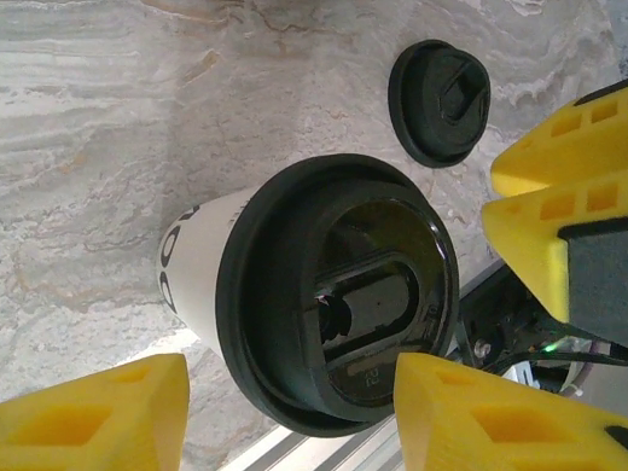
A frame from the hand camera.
(1) From the camera's view, if a tape measure were pulled out from the spare black lid to reach the gripper, which way would it extend, right or left?
Solution: left
(2) Suppose a lens blur is added that grows stronger with distance from the camera. Which of the spare black lid or the cup would be less blurred?
Solution: the cup
(3) Which way, left or right in the camera's view, would the spare black lid move if kicked on the side turned toward the cup?
Solution: right
